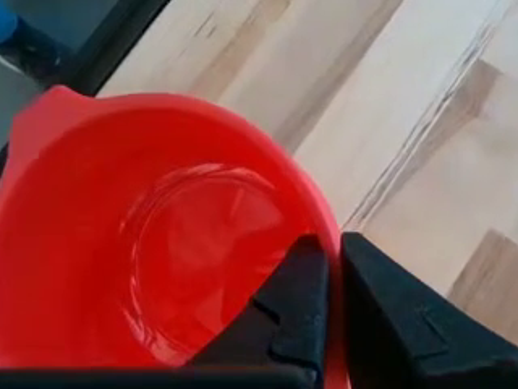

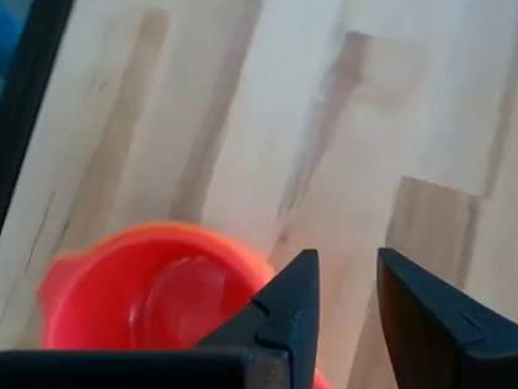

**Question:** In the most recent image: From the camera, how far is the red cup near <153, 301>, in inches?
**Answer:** Seen from the camera, the red cup near <153, 301> lies at a depth of 7.6 inches.

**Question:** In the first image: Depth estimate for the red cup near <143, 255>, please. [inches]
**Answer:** Looking through the camera, the red cup near <143, 255> is about 5.6 inches away.

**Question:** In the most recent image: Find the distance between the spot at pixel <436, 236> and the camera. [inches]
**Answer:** Seen from the camera, the spot at pixel <436, 236> lies at a depth of 7.0 inches.

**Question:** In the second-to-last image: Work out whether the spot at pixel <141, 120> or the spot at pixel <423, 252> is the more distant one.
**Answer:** Between the spot at pixel <141, 120> and the spot at pixel <423, 252>, the greater distance from the camera belongs to the spot at pixel <423, 252>.

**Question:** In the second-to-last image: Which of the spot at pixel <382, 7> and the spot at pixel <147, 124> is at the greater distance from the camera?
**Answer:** Of the spot at pixel <382, 7> and the spot at pixel <147, 124>, the one with the larger depth is the spot at pixel <382, 7>.

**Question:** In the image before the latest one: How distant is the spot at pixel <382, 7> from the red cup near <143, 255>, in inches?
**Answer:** The distance separating the red cup near <143, 255> and the spot at pixel <382, 7> is roughly 6.7 inches.

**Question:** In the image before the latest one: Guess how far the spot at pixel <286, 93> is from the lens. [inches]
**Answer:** The spot at pixel <286, 93> is at a depth of 9.6 inches.

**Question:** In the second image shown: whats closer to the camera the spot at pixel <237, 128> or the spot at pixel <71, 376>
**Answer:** Depth-wise, of the spot at pixel <237, 128> and the spot at pixel <71, 376>, the nearer is the spot at pixel <71, 376>.

